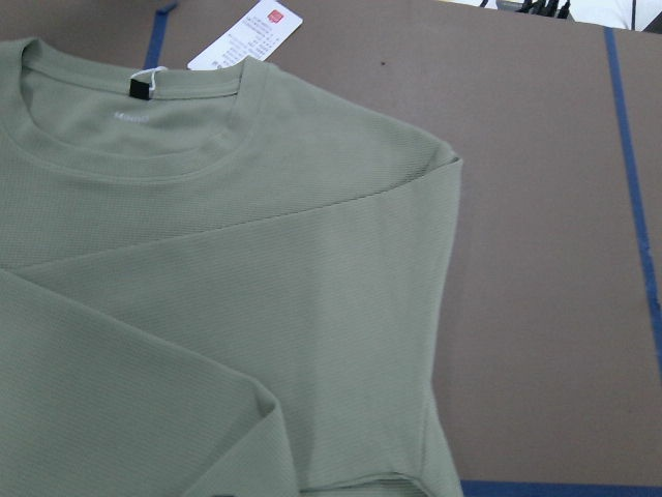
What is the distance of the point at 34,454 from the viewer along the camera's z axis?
0.900 ft

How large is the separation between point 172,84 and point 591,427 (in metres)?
0.393

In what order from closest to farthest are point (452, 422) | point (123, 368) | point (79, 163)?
1. point (123, 368)
2. point (452, 422)
3. point (79, 163)

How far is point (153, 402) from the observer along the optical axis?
29.2 cm

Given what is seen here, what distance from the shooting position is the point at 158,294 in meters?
0.315

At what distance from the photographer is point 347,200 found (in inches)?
14.09

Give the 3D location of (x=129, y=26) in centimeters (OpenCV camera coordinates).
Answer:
(-16.2, -17.7, 38.2)

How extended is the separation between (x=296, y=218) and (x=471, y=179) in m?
0.144

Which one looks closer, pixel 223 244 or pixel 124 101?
pixel 223 244

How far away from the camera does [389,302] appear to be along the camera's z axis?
1.090ft

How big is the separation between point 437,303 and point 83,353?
232mm

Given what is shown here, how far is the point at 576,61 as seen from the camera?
434 millimetres

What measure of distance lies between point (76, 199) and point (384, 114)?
0.239 m

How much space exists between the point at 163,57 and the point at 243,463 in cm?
30.5

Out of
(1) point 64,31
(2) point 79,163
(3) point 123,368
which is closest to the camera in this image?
(3) point 123,368

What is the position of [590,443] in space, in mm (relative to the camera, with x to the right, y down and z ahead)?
(174, 133, 323)

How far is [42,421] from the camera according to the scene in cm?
28.1

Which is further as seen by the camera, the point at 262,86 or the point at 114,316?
the point at 262,86

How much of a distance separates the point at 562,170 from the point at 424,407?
0.226 m

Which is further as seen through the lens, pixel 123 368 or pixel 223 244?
pixel 223 244

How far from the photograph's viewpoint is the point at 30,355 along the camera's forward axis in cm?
29.1

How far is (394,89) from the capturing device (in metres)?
0.398

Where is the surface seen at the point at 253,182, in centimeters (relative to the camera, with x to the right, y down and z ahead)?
(-5.8, -4.7, 35.3)
